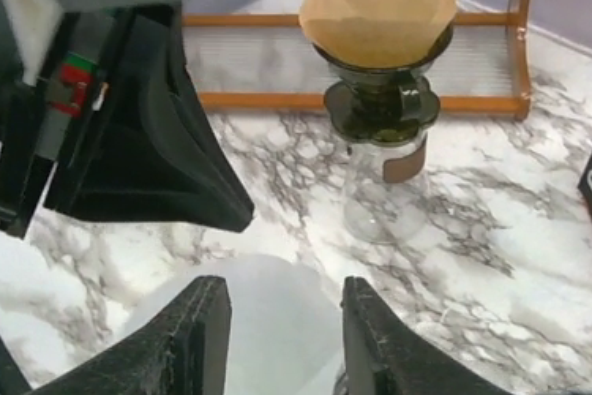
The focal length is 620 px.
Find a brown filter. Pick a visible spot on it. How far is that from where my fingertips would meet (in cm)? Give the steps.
Where the fingertips would meet: at (282, 294), depth ≈ 14.9 cm
Brown filter: at (376, 15), depth ≈ 42.8 cm
Forward = object depth - fingertip depth = 42.8 - 14.9 = 27.9 cm
Right of the fingertips ≈ 5.4 cm
Down from the fingertips ≈ -15.6 cm
Total distance = √(forward² + right² + down²) = √(27.9² + 5.4² + (-15.6)²) = 32.4 cm
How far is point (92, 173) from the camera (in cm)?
23.2
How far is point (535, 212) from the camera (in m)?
0.602
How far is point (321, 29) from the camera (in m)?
0.435
